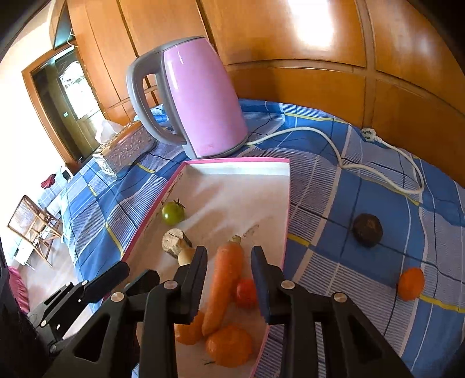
Compared with the pink kettle, the blue checked cloth at (104, 210) sits to the left in the photo.
depth from camera, the tomato at (173, 214) vs the blue checked cloth at (104, 210): closer
Sliding the pink kettle over to the tomato at (173, 214) would move it in the image in this vertical direction: down.
Looking at the image, the pink kettle is positioned relative to the blue checked cloth at (104, 210) in this vertical direction: up.
